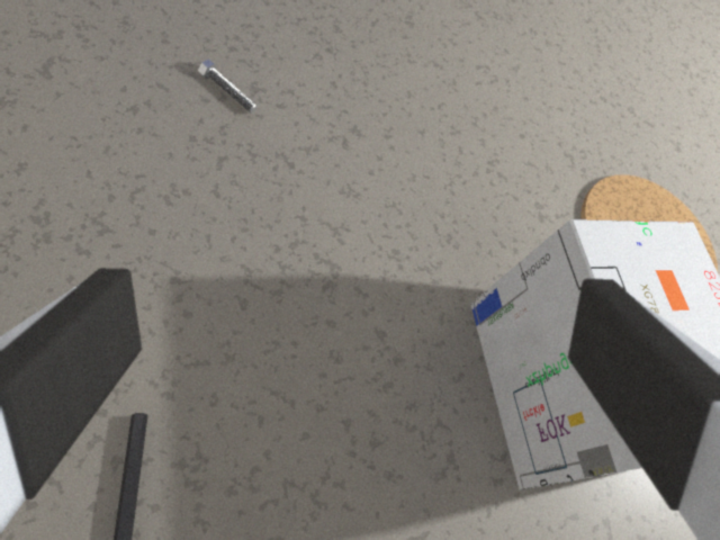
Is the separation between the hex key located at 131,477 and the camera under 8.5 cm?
no

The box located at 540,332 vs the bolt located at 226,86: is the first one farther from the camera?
no

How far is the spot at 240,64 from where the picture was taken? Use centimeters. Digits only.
28.0

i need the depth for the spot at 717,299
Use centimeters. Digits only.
19.2

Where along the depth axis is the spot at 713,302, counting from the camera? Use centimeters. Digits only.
19.1

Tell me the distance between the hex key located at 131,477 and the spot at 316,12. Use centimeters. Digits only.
26.1

